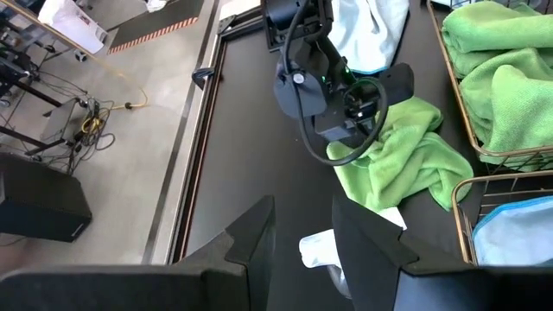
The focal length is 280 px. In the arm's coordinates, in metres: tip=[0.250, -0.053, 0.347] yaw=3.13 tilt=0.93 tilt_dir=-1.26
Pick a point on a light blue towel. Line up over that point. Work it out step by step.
Light blue towel: at (513, 231)
Where the gripper would land: (388, 286)
Error right in the image ≈ 0.143 m
Error up in the image ≈ 0.042 m
Image right, in the arm's axes = (cos(yaw), sin(yaw)) = (cos(3.13), sin(3.13)) = (-1.000, 0.012)
Image up, in the arm's axes = (-sin(yaw), cos(yaw)) = (-0.012, -1.000)
Move = error right * image right + error up * image up = 0.143 * (-1.000, 0.012) + 0.042 * (-0.012, -1.000) = (-0.144, -0.040) m
Goal = tip + move = (0.250, -0.053) + (-0.144, -0.040) = (0.106, -0.093) m
Distance to move = sqrt((-0.144)^2 + (-0.040)^2) = 0.149 m
Lined up before the move (within 0.02 m)? 0.149 >= 0.02, so no
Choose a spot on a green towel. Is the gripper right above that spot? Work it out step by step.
Green towel: at (505, 87)
Where the gripper would land: (388, 286)
Error right in the image ≈ 0.175 m
Error up in the image ≈ 0.190 m
Image right, in the arm's axes = (cos(yaw), sin(yaw)) = (cos(3.13), sin(3.13)) = (-1.000, 0.012)
Image up, in the arm's axes = (-sin(yaw), cos(yaw)) = (-0.012, -1.000)
Move = error right * image right + error up * image up = 0.175 * (-1.000, 0.012) + 0.190 * (-0.012, -1.000) = (-0.177, -0.188) m
Goal = tip + move = (0.250, -0.053) + (-0.177, -0.188) = (0.073, -0.241) m
Distance to move = sqrt((-0.177)^2 + (-0.188)^2) = 0.258 m
Lined up (within 0.02 m)? 0.258 >= 0.02, so no
